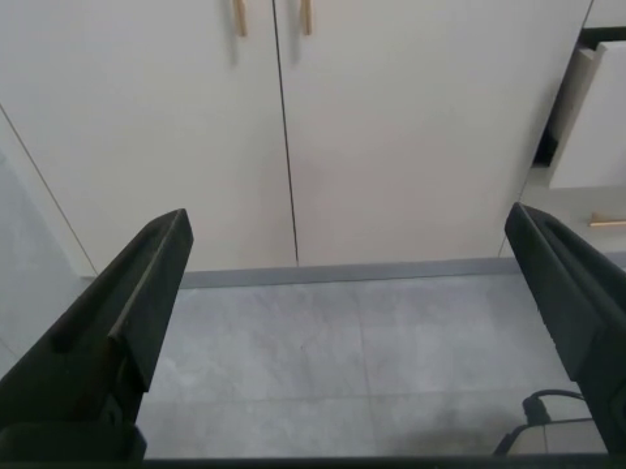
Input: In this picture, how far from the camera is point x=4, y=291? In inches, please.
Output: about 25.1 inches
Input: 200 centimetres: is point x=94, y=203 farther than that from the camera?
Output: no
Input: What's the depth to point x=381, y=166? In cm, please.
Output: about 71.9 centimetres
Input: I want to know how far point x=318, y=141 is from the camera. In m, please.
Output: about 0.680 metres
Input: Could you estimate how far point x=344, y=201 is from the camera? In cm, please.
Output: about 77.1 centimetres
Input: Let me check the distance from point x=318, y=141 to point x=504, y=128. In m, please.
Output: about 0.302 metres
